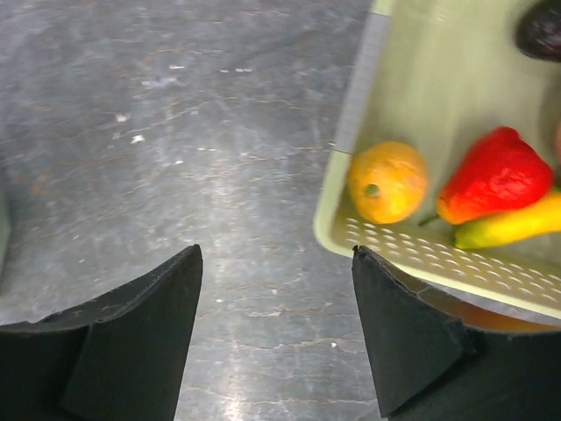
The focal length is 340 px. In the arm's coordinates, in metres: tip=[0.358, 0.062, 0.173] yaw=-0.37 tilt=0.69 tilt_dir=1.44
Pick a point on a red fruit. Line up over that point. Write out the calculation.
Red fruit: at (495, 176)
Going straight down, the gripper lands at: (311, 190)
Gap right in the image ≈ 0.127 m
Gap up in the image ≈ 0.024 m
Image right, in the arm's axes = (cos(yaw), sin(yaw)) = (cos(-0.37), sin(-0.37)) = (0.932, -0.362)
Image up, in the arm's axes = (-sin(yaw), cos(yaw)) = (0.362, 0.932)
Move = gap right × image right + gap up × image up = 0.127 × (0.932, -0.362) + 0.024 × (0.362, 0.932) = (0.127, -0.024) m
Goal = tip + move = (0.358, 0.062) + (0.127, -0.024) = (0.485, 0.038) m
Length of the move = √(0.127² + (-0.024)²) = 0.129 m
Lined up to begin with (within 0.02 m)? 0.129 ≥ 0.02, so no
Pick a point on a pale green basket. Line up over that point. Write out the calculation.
Pale green basket: at (351, 114)
Going straight down, the gripper lands at: (311, 190)
Gap right in the image ≈ 0.031 m
Gap up in the image ≈ 0.061 m
Image right, in the arm's axes = (cos(yaw), sin(yaw)) = (cos(-0.37), sin(-0.37)) = (0.932, -0.362)
Image up, in the arm's axes = (-sin(yaw), cos(yaw)) = (0.362, 0.932)
Move = gap right × image right + gap up × image up = 0.031 × (0.932, -0.362) + 0.061 × (0.362, 0.932) = (0.051, 0.046) m
Goal = tip + move = (0.358, 0.062) + (0.051, 0.046) = (0.409, 0.108) m
Length of the move = √(0.051² + 0.046²) = 0.069 m
Lined up to begin with (within 0.02 m)? 0.069 ≥ 0.02, so no
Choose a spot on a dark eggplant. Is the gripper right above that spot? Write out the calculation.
Dark eggplant: at (539, 31)
Going straight down, the gripper lands at: (311, 190)
Gap right in the image ≈ 0.148 m
Gap up in the image ≈ 0.115 m
Image right, in the arm's axes = (cos(yaw), sin(yaw)) = (cos(-0.37), sin(-0.37)) = (0.932, -0.362)
Image up, in the arm's axes = (-sin(yaw), cos(yaw)) = (0.362, 0.932)
Move = gap right × image right + gap up × image up = 0.148 × (0.932, -0.362) + 0.115 × (0.362, 0.932) = (0.180, 0.054) m
Goal = tip + move = (0.358, 0.062) + (0.180, 0.054) = (0.538, 0.116) m
Length of the move = √(0.180² + 0.054²) = 0.188 m
Lined up (within 0.02 m)? 0.188 ≥ 0.02, so no
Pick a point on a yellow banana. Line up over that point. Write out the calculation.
Yellow banana: at (517, 224)
Going straight down, the gripper lands at: (311, 190)
Gap right in the image ≈ 0.154 m
Gap up in the image ≈ -0.013 m
Image right, in the arm's axes = (cos(yaw), sin(yaw)) = (cos(-0.37), sin(-0.37)) = (0.932, -0.362)
Image up, in the arm's axes = (-sin(yaw), cos(yaw)) = (0.362, 0.932)
Move = gap right × image right + gap up × image up = 0.154 × (0.932, -0.362) + (-0.013) × (0.362, 0.932) = (0.139, -0.068) m
Goal = tip + move = (0.358, 0.062) + (0.139, -0.068) = (0.497, -0.006) m
Length of the move = √(0.139² + (-0.068)²) = 0.155 m
Lined up to begin with (within 0.02 m)? 0.155 ≥ 0.02, so no
